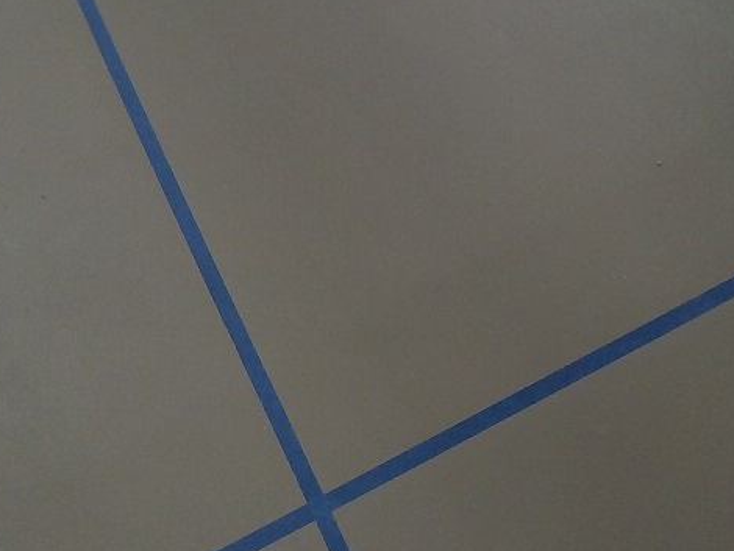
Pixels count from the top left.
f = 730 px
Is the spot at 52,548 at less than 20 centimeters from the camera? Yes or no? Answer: No.
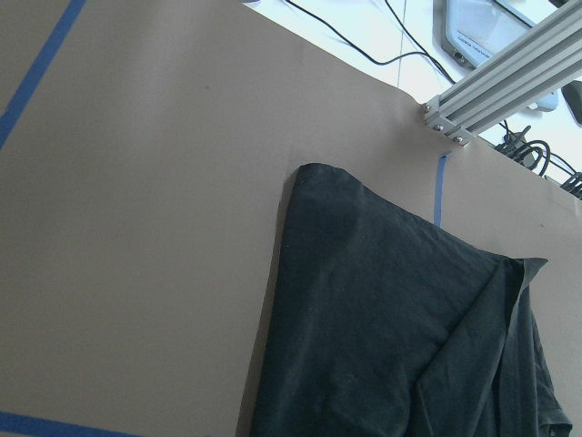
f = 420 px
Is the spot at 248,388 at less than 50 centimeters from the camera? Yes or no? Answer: Yes.
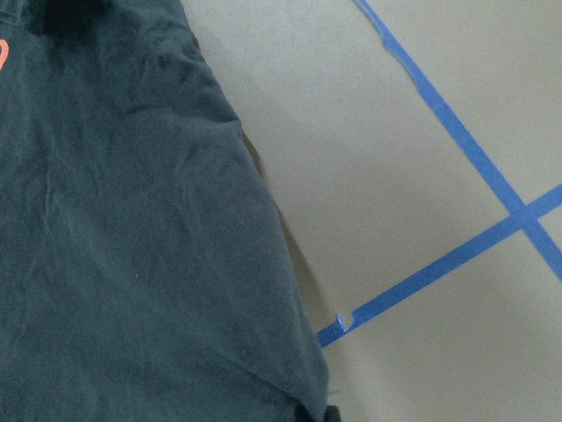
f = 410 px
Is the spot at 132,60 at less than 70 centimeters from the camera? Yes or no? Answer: Yes.
